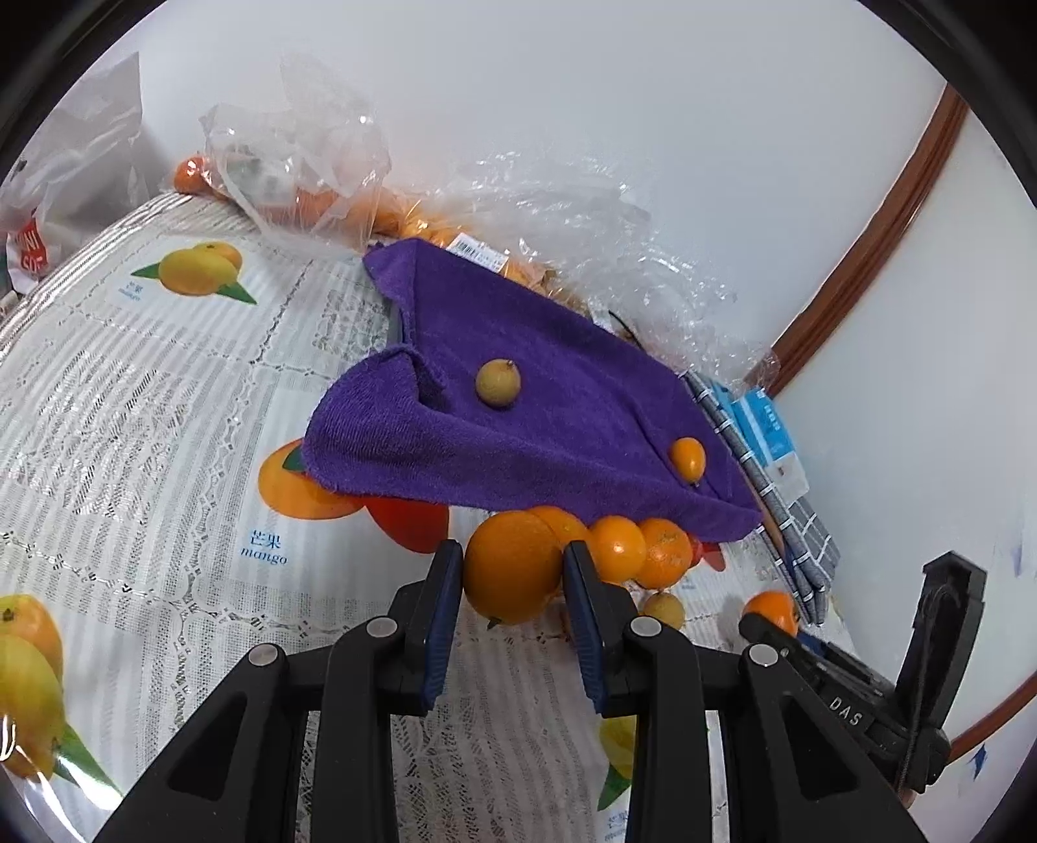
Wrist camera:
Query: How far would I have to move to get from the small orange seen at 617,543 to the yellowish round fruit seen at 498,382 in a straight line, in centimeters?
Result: 10.8 centimeters
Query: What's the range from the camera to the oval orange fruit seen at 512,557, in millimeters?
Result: 108 millimeters
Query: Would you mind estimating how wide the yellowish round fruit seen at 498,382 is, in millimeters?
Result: 26 millimeters
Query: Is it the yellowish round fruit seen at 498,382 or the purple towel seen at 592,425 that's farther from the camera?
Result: The purple towel
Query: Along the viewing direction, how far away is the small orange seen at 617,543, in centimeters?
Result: 18.1 centimeters
